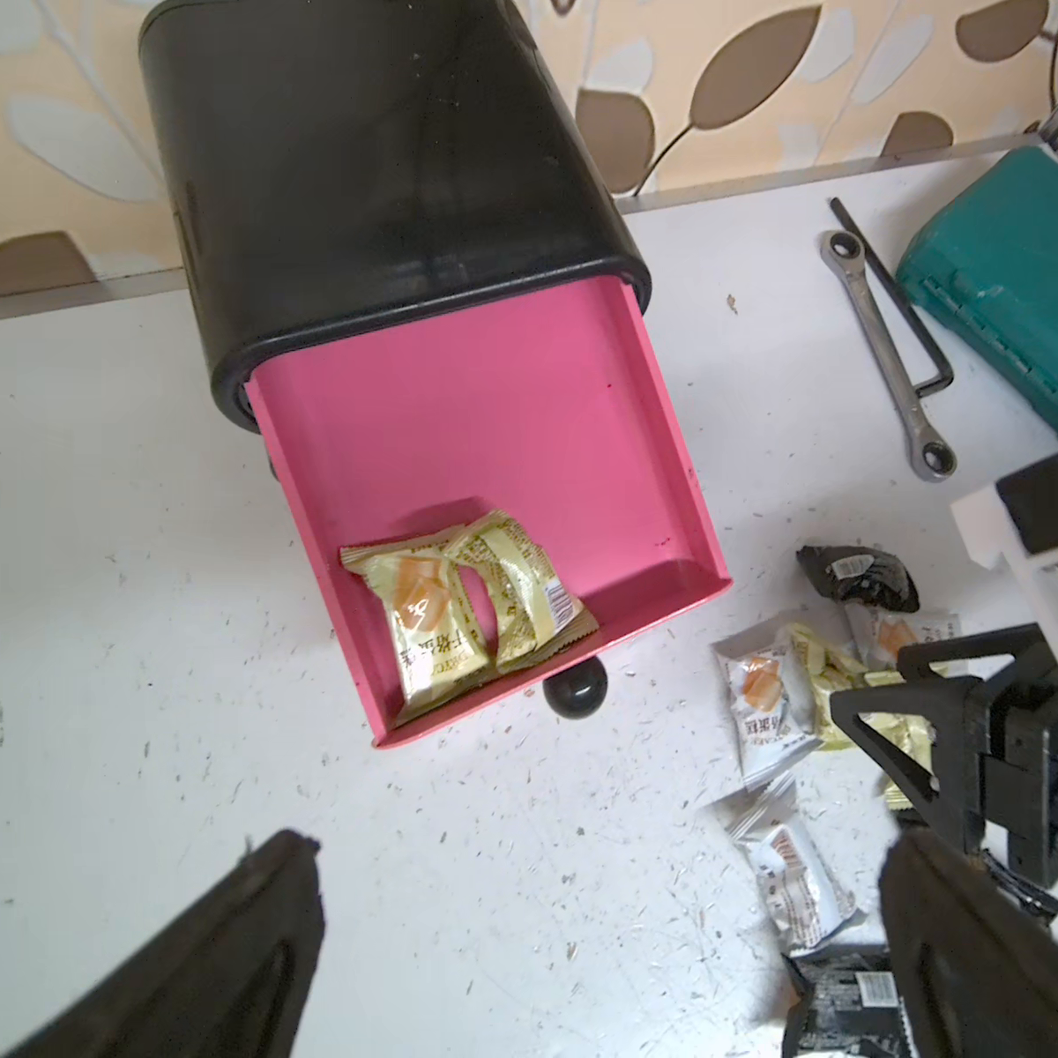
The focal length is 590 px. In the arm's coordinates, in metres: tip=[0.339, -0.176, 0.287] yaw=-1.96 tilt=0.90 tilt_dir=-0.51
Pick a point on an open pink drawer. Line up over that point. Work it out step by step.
Open pink drawer: at (496, 412)
Going straight down, the gripper lands at: (536, 824)
Error right in the image ≈ -0.032 m
Error up in the image ≈ 0.175 m
Image right, in the arm's axes = (cos(yaw), sin(yaw)) = (cos(-1.96), sin(-1.96)) = (-0.379, -0.925)
Image up, in the arm's axes = (-sin(yaw), cos(yaw)) = (0.925, -0.379)
Move = error right * image right + error up * image up = -0.032 * (-0.379, -0.925) + 0.175 * (0.925, -0.379) = (0.174, -0.037) m
New position = tip + move = (0.339, -0.176) + (0.174, -0.037) = (0.513, -0.213) m
Distance to move = sqrt(0.174^2 + (-0.037)^2) = 0.178 m
Lined up before moving (within 0.02 m)? 0.178 >= 0.02, so no
